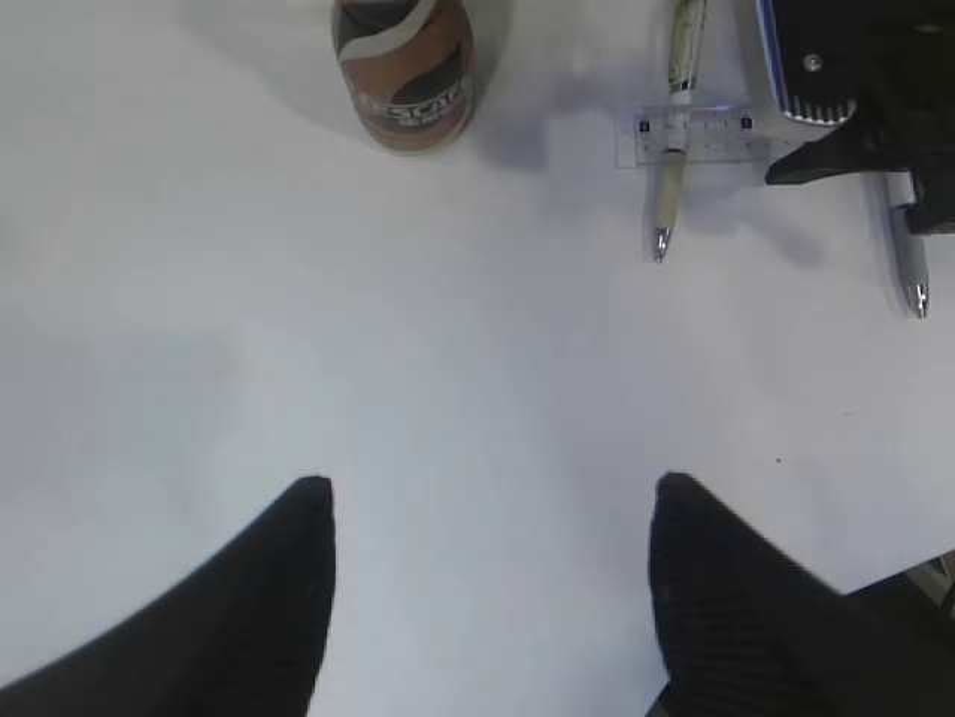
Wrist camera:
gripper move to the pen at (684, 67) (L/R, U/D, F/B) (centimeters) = right 9.8, up 6.5 and forward 28.9
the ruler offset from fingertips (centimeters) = right 11.8, up 3.4 and forward 27.8
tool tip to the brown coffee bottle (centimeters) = 20.2
